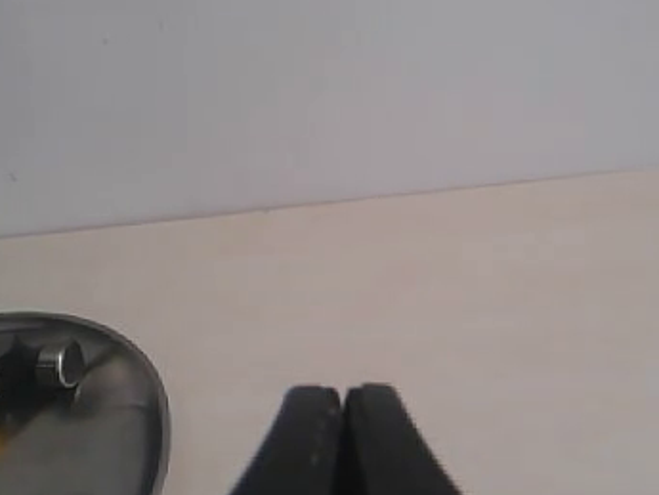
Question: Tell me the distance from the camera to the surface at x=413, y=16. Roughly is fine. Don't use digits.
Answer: fifty centimetres

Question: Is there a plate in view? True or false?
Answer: true

